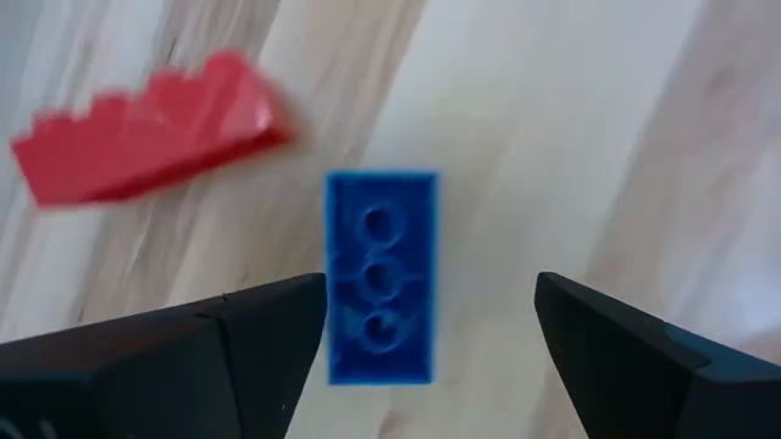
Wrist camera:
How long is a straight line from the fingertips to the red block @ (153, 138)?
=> My estimate: 88 mm.
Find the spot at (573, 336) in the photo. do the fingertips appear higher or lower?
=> In the photo, the fingertips appear higher than the spot at (573, 336).
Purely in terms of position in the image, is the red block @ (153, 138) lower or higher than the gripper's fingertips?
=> In the image, the red block @ (153, 138) appears higher than the gripper's fingertips.
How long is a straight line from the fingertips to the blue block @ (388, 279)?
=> My estimate: 13 mm.
